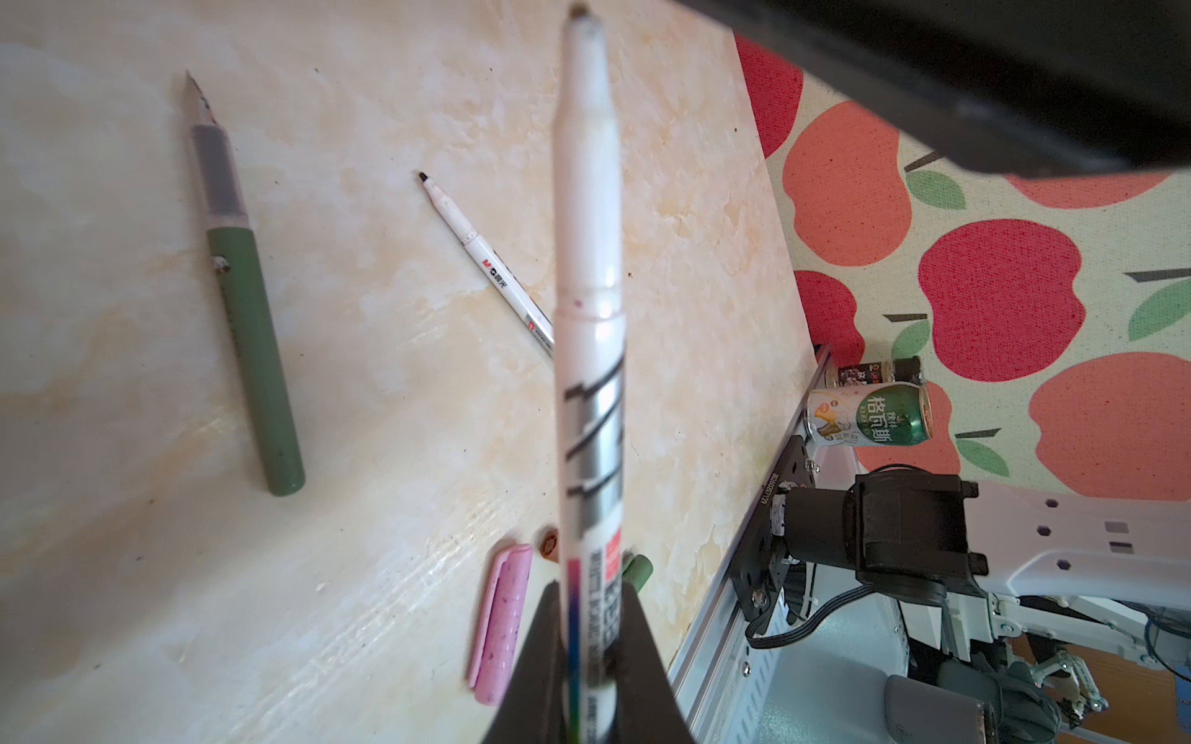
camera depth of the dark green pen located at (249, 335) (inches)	5.1
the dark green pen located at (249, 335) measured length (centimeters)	12.8
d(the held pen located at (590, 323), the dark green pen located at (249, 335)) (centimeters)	13.1
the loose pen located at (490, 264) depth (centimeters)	19.8
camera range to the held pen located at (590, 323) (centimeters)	5.4
